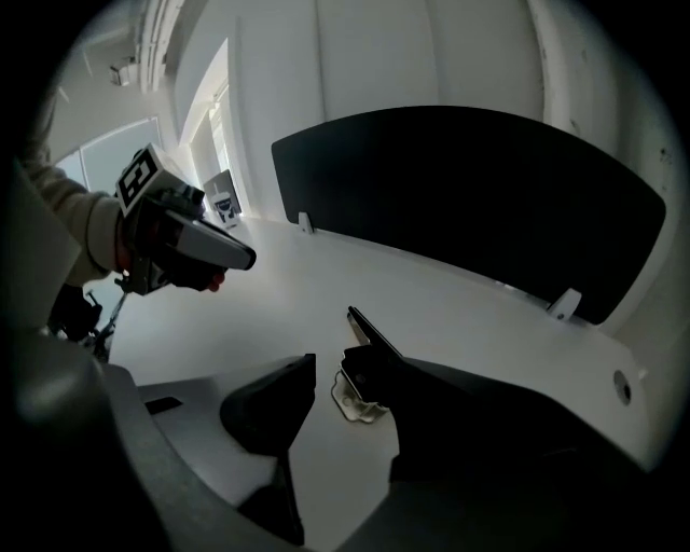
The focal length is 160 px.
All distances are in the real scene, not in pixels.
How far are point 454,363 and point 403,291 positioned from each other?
0.411 feet

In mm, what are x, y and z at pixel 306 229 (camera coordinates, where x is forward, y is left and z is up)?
(449, 116, 135)

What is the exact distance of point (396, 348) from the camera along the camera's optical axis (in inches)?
6.82

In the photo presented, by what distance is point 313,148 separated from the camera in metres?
0.300

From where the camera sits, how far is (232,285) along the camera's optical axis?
0.945ft

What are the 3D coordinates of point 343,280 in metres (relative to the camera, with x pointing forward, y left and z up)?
(0.277, 0.007, -0.008)

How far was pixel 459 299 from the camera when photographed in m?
0.223

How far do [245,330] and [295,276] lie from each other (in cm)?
13.0

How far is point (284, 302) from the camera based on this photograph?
9.58 inches

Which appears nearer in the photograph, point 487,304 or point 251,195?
point 487,304

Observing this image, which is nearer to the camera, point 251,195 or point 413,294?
point 413,294

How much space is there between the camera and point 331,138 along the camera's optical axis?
265mm

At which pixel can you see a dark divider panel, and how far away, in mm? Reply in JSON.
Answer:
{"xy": [474, 195], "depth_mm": 187}

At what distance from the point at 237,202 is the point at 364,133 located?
0.763 metres

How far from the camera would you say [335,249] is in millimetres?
366

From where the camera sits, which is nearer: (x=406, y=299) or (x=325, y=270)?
(x=406, y=299)

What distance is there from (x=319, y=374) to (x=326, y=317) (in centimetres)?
7.8

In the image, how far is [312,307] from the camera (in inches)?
9.13
